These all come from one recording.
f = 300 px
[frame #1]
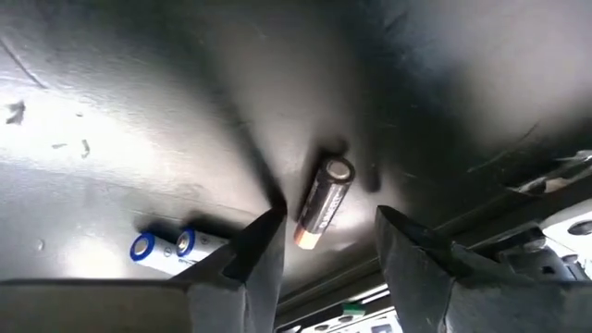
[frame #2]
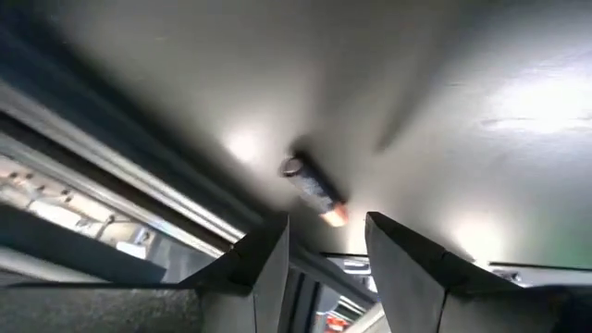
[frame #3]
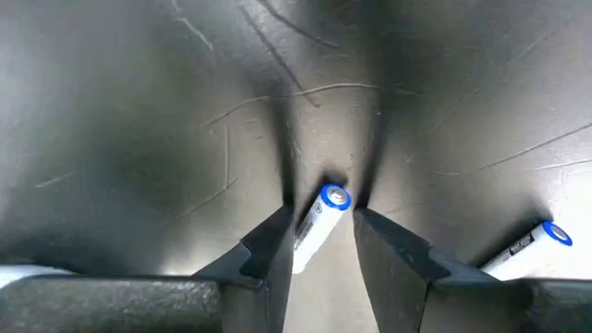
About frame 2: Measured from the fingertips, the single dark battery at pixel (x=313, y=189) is 14mm away.
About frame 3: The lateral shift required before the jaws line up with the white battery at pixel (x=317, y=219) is 3mm left.
